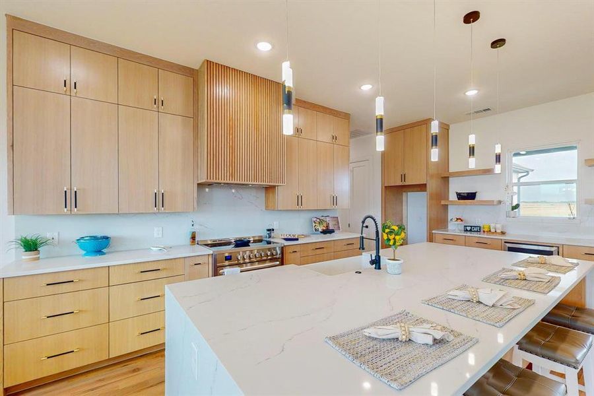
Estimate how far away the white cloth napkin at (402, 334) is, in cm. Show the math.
Opposite edges: (362, 332), (452, 335)
True size ≈ 31.7 cm
Size in the image = √((452 - 362)² + (335 - 332)²) = 90 px
Focal length ≈ 270 px
Depth = focal length × true size / size in the image = 270 × 31.7 / 90 = 95.1 cm
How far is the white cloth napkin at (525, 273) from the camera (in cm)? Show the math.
Opposite edges: (501, 273), (551, 277)
True size ≈ 33.1 cm
Size in the image = √((551 - 501)² + (277 - 273)²) = 50 px
Depth = focal length × true size / size in the image = 270 × 33.1 / 50 = 178.7 cm
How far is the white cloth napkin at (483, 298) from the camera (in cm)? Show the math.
Opposite edges: (446, 293), (518, 304)
True size ≈ 36.1 cm
Size in the image = √((518 - 446)² + (304 - 293)²) = 73 px
Depth = focal length × true size / size in the image = 270 × 36.1 / 73 = 133.5 cm
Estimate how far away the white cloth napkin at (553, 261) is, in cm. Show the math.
Opposite edges: (526, 259), (575, 264)
True size ≈ 39.4 cm
Size in the image = √((575 - 526)² + (264 - 259)²) = 49 px
Depth = focal length × true size / size in the image = 270 × 39.4 / 49 = 217.1 cm
